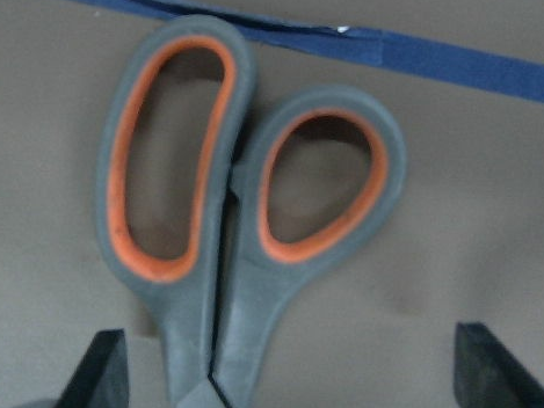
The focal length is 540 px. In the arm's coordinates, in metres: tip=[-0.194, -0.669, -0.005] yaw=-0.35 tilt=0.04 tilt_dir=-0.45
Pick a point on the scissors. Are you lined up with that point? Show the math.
Scissors: pixel (245, 221)
Spot straight below the gripper: (286, 336)
Gap right in the picture ≈ -0.012 m
Gap up in the picture ≈ 0.039 m
Picture right, in the arm's axes = (cos(yaw), sin(yaw)) = (cos(-0.35), sin(-0.35)) = (0.939, -0.343)
Picture up, in the arm's axes = (-sin(yaw), cos(yaw)) = (0.343, 0.939)
Move = gap right * picture right + gap up * picture up = -0.012 * (0.939, -0.343) + 0.039 * (0.343, 0.939) = (0.002, 0.041) m
Goal = tip + move = (-0.194, -0.669) + (0.002, 0.041) = (-0.192, -0.628) m
Length of the move = sqrt(0.002^2 + 0.041^2) = 0.041 m
Lined up (within 0.02 m)? 0.041 >= 0.02, so no
